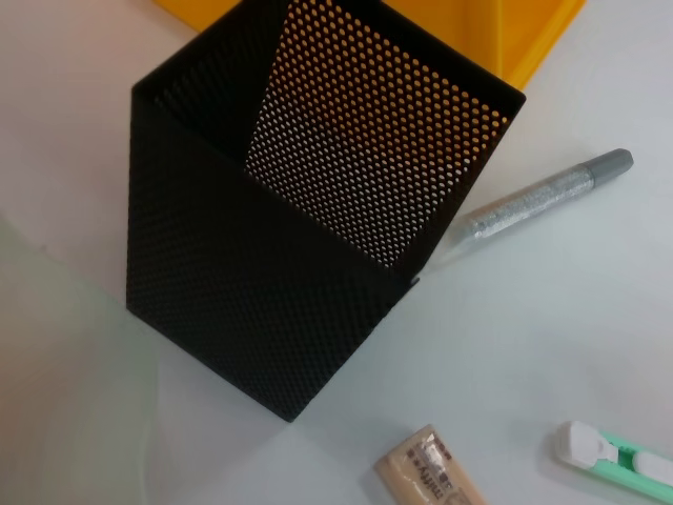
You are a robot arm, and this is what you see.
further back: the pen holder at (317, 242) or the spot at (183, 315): The spot at (183, 315).
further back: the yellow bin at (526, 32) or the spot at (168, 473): The yellow bin at (526, 32).
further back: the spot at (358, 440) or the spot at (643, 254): The spot at (643, 254).
